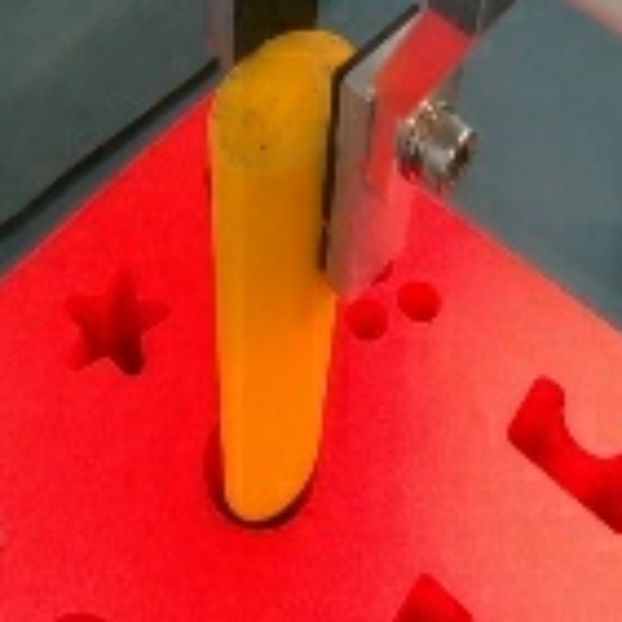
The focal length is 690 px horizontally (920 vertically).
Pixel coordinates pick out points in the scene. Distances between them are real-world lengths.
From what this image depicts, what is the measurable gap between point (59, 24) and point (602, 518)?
28.5cm

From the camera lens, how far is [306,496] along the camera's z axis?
210 mm

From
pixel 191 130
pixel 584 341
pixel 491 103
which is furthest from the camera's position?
pixel 491 103

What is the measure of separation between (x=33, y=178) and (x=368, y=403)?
7.59 inches

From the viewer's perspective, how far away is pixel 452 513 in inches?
8.23

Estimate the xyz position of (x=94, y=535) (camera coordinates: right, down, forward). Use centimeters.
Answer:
(-6.4, 5.0, 19.8)

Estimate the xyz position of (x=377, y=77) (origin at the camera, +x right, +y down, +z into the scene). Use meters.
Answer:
(0.010, -0.027, 0.109)

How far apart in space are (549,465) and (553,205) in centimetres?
14.3

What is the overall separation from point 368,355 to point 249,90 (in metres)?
0.12

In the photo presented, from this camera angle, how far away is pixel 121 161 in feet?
1.13

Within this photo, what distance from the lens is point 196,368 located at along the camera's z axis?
0.23 metres

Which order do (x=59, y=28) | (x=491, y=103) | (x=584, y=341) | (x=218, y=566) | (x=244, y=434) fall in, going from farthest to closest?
(x=491, y=103), (x=59, y=28), (x=584, y=341), (x=218, y=566), (x=244, y=434)

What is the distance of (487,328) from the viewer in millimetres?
245

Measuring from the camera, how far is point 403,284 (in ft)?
0.83

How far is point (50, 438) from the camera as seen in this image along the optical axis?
0.21 m

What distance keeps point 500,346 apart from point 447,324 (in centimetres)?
1.9

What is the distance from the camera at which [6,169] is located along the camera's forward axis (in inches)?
12.44

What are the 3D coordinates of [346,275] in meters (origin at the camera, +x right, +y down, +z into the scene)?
(0.006, -0.005, 0.130)

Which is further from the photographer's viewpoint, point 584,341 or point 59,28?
point 59,28

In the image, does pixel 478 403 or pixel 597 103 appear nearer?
pixel 478 403

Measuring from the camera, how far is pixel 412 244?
0.26m

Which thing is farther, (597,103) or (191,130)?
(597,103)

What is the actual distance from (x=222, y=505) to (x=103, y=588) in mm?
47
